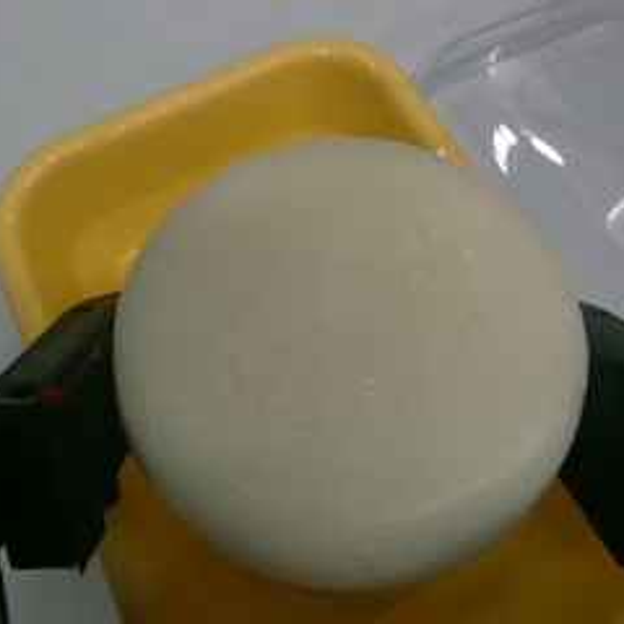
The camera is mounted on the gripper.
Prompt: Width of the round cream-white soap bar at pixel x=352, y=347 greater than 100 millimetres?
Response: No.

